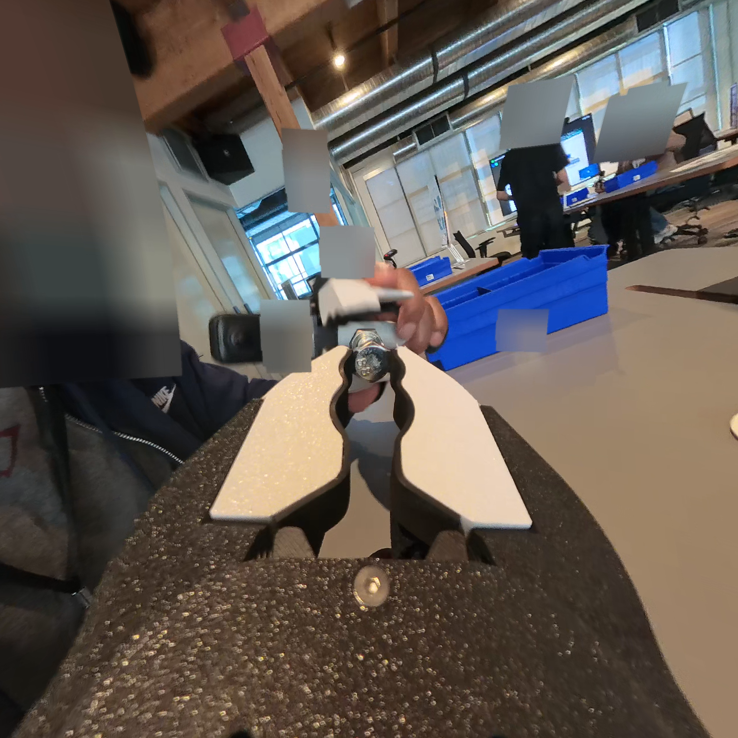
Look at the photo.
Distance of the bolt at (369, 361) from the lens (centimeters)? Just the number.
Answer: 13
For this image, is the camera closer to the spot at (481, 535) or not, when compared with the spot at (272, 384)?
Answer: Yes.
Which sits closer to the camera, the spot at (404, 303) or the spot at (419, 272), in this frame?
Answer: spot at (404, 303)
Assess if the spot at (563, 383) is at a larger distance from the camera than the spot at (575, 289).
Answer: No.
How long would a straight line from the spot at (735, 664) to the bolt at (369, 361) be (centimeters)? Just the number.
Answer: 20
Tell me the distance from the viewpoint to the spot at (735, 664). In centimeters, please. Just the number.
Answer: 13
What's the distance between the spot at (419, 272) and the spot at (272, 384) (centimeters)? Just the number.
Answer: 168
